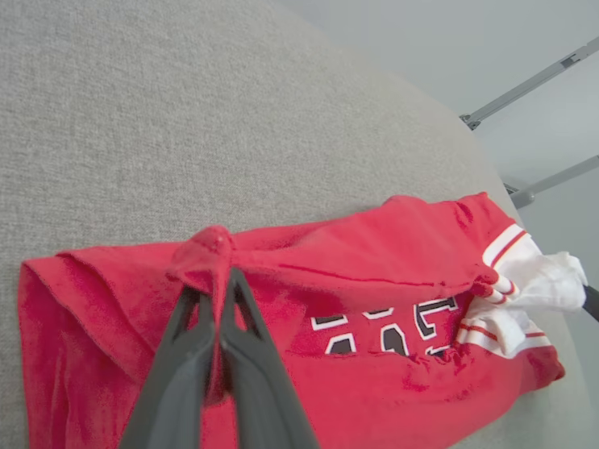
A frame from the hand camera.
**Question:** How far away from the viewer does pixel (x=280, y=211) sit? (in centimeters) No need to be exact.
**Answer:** 23

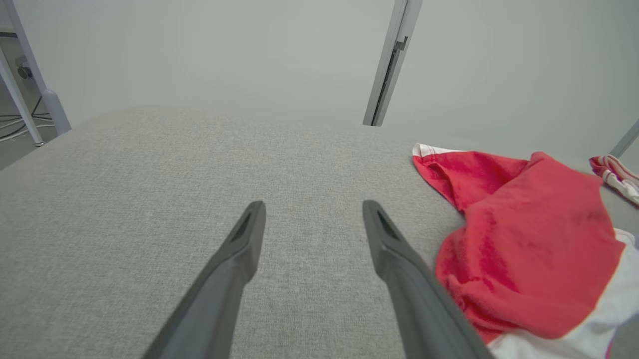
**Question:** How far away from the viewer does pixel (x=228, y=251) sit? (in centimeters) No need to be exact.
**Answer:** 8

